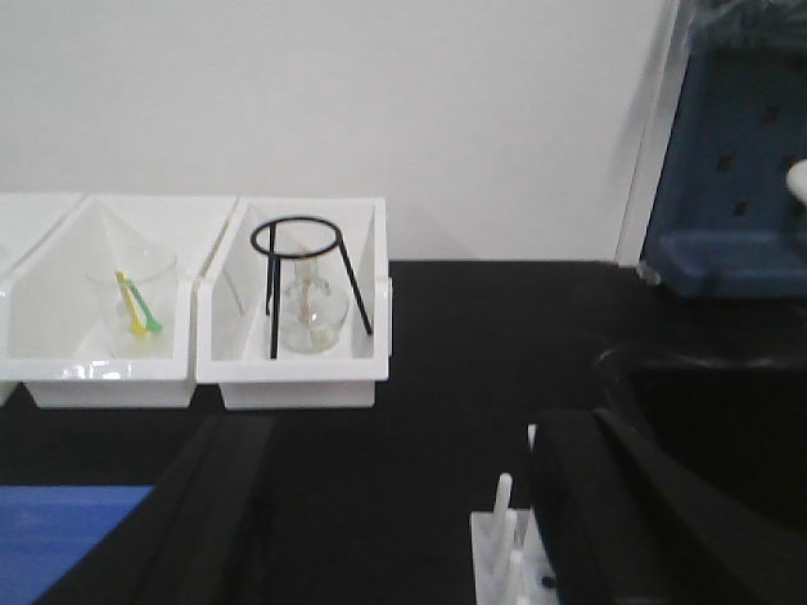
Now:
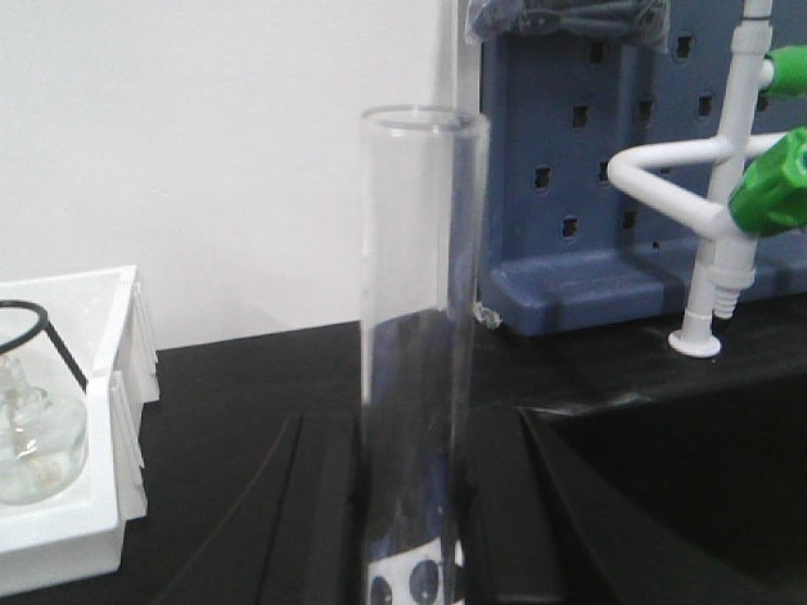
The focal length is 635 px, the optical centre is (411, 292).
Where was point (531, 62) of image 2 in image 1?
[735, 63]
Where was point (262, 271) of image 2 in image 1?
[468, 211]
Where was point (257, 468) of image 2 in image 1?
[460, 361]
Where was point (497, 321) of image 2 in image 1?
[658, 280]
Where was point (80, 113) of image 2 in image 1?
[360, 76]
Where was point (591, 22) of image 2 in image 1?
[798, 40]
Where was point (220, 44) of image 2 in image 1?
[472, 29]
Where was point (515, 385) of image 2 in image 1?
[666, 337]
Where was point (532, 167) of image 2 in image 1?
[717, 154]
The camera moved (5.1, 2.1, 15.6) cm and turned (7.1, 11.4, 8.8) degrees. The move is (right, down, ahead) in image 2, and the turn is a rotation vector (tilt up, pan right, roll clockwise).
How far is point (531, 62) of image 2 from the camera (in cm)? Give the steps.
In image 1: (735, 63)
Lens distortion: small
With the camera's turn undone = (735, 63) rotated by (-7.1, -11.4, -8.8) degrees = (552, 129)
Shift in y = 129 - 62 = 67 px
Pixels from centre = 129 - 292 = -163 px
Depth = (focal length * move down - pixels from centre * move ahead) / shift = (635 * 2.1 - (-163) * 15.6) / 67 = (1333.5 - (-2542.8)) / 67 = 3876.3 / 67 = 57.9 cm
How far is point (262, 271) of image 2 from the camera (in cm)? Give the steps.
In image 1: (468, 211)
Lens distortion: small
With the camera's turn undone = (468, 211) rotated by (-7.1, -11.4, -8.8) degrees = (335, 292)
Shift in x = 335 - 262 = 73 px
Pixels from centre = 335 - 411 = -76 px
Depth = (focal length * move right - pixels from centre * move ahead) / shift = (635 * 5.1 - (-76) * 15.6) / 73 = (3238.5 - (-1185.6)) / 73 = 4424.1 / 73 = 60.6 cm
